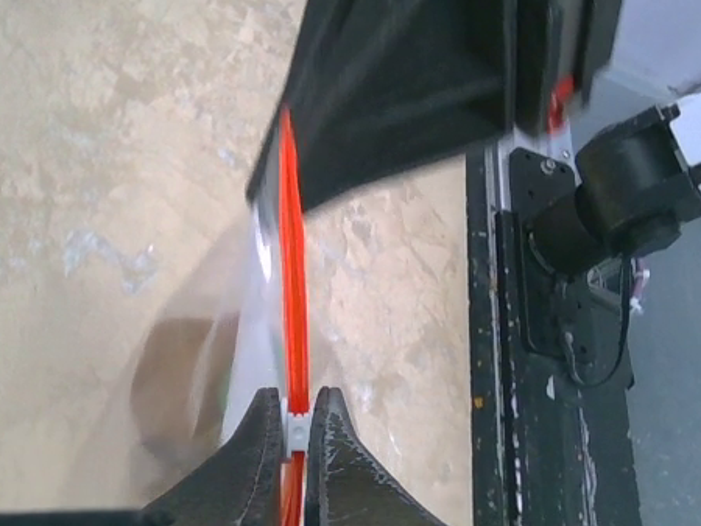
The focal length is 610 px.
### Work out which of the point at [530, 195] and the point at [617, 0] is closer to the camera.
(A) the point at [530, 195]
(B) the point at [617, 0]
(B)

### Does the gap between the lens and the point at [172, 89] exceed 80 centimetres?
(A) Yes
(B) No
(B)

### Compared with the point at [158, 338], is the point at [164, 86] farther from the camera?
(A) Yes
(B) No
(A)

